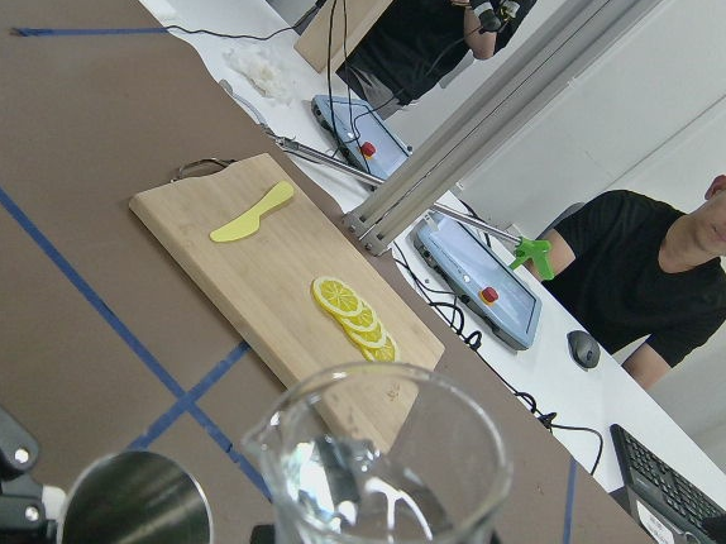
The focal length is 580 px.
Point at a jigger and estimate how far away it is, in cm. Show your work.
Location: (138, 502)
Edge pixels: (68, 497), (205, 497)
Apparent span = 205 - 68 = 137 px
True span: about 4.3 cm
Distance = focal length * true span / apparent span = 580 * 4.3 / 137 = 18.2 cm
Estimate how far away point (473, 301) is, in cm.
107.0
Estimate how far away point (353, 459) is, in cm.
15.0
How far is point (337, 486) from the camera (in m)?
0.141
